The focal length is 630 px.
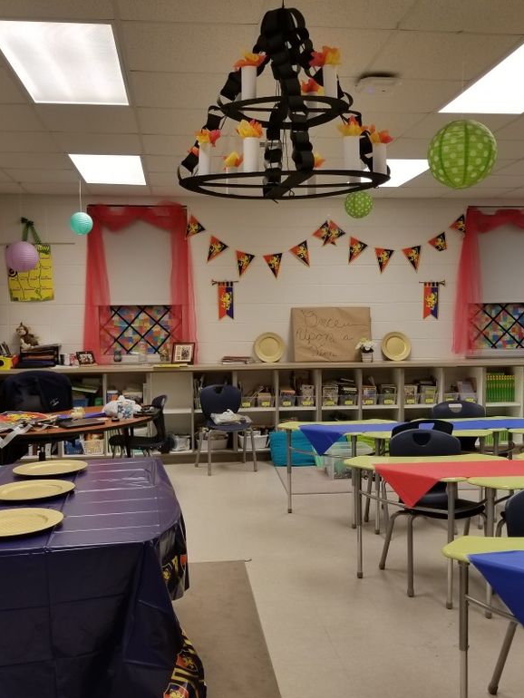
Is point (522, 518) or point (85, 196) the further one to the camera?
point (85, 196)

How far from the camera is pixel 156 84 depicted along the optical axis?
3.87 metres

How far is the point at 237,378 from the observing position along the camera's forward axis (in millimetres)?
7183

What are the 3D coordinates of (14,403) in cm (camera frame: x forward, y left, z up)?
(525, 211, -47)

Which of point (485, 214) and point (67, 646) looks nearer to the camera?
point (67, 646)

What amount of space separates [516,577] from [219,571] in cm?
223

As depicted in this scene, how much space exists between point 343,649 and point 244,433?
386 centimetres

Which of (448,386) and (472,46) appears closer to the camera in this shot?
(472,46)

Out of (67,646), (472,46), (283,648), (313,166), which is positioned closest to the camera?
(67,646)

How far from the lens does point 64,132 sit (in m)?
4.71

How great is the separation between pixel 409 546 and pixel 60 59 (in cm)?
332

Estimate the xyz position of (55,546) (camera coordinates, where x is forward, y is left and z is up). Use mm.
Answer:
(1981, 665, -636)

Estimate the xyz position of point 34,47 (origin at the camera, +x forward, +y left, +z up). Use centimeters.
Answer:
(335, 121, 160)

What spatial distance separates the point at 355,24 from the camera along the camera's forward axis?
3.18 m

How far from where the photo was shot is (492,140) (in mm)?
3132

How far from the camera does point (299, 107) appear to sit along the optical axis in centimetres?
222

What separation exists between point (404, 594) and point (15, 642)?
2.22 m

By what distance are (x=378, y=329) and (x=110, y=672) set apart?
19.3ft

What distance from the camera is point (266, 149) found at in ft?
9.46

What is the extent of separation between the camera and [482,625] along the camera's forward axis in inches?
123

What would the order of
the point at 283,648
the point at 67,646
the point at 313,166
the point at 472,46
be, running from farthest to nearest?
1. the point at 472,46
2. the point at 283,648
3. the point at 313,166
4. the point at 67,646

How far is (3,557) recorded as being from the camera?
1934mm

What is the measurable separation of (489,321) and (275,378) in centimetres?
279
